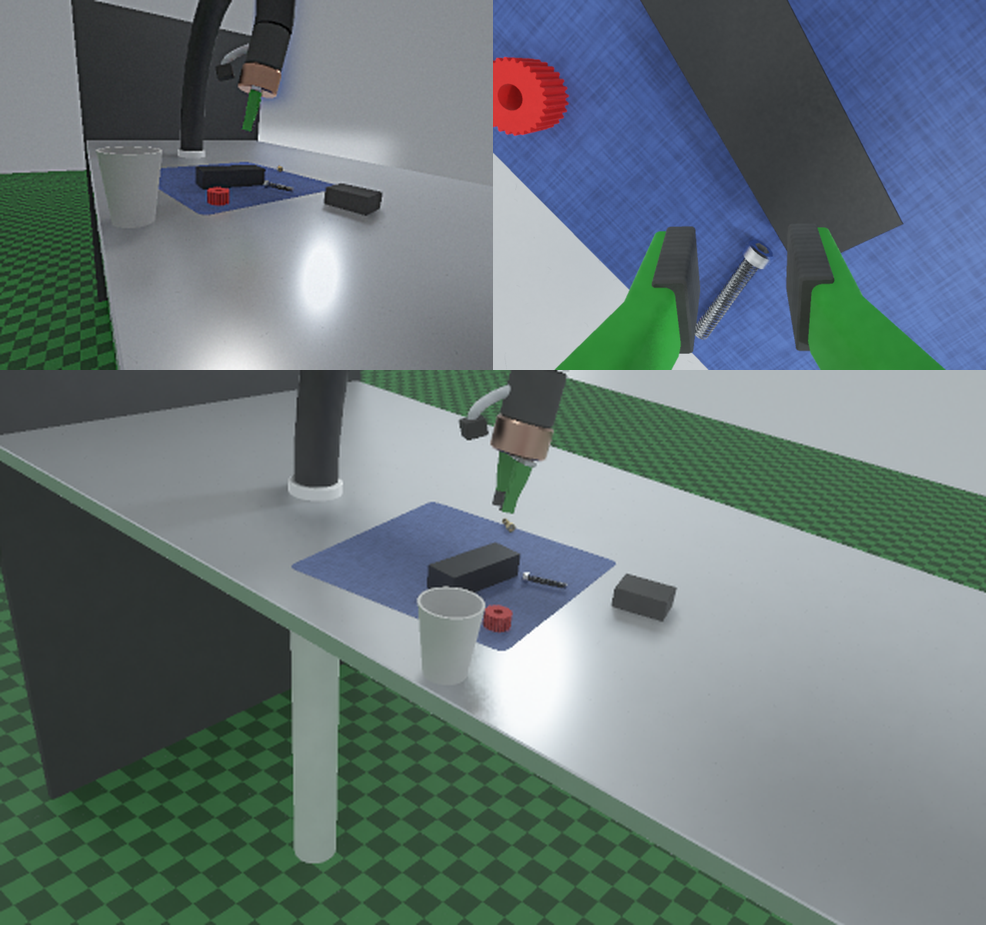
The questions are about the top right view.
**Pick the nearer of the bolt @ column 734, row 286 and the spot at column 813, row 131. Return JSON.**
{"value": "spot at column 813, row 131"}

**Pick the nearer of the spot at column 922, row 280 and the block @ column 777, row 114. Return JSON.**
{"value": "block @ column 777, row 114"}

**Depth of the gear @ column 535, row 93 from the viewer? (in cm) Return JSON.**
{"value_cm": 19.4}

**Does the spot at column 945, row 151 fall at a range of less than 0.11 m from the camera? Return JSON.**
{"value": false}

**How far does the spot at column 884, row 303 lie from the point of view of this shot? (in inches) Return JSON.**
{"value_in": 8.9}

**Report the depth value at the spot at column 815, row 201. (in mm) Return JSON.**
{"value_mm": 177}

